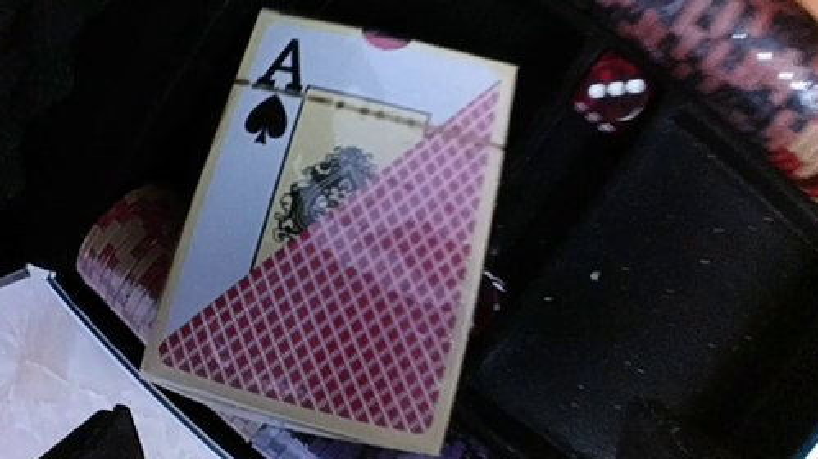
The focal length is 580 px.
How far must I translate sideways so my jaws align with the red die @ (612, 97)? Use a full sentence.
Seen from the wrist camera, the red die @ (612, 97) is offset from the fingertips by 5.9 cm right.
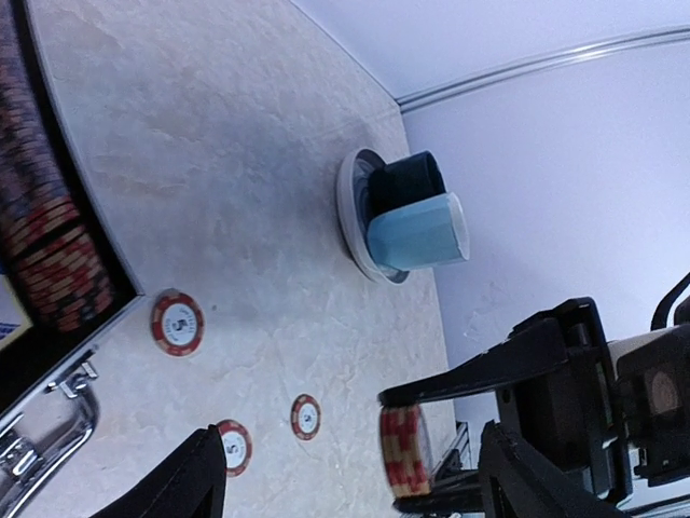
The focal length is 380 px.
How far must I translate sideways so my jaws align with the grey-blue cup @ (418, 229)? Use a full sentence.
Seen from the wrist camera, the grey-blue cup @ (418, 229) is offset from the fingertips by 8.1 cm right.
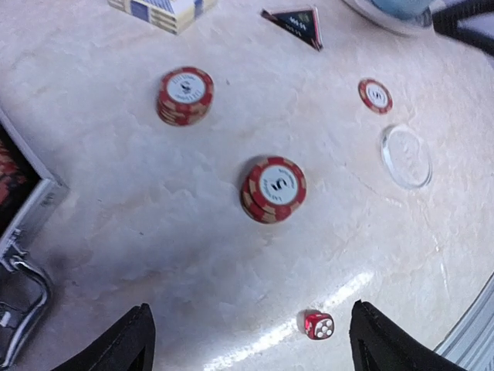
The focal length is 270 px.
How far must I translate sideways so my jaws align with the tiny glossy red die? Use a full sentence.
Seen from the wrist camera, the tiny glossy red die is offset from the fingertips by 4.5 cm right.
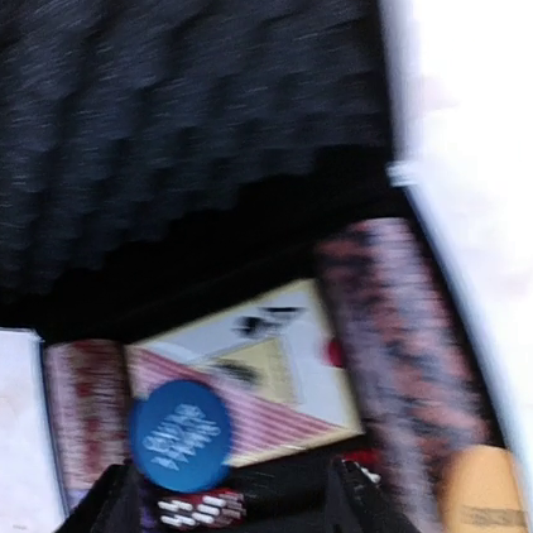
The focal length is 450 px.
How far must I translate sideways so my jaws align with the card box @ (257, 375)? Use a full sentence.
Seen from the wrist camera, the card box is offset from the fingertips by 1.2 cm right.
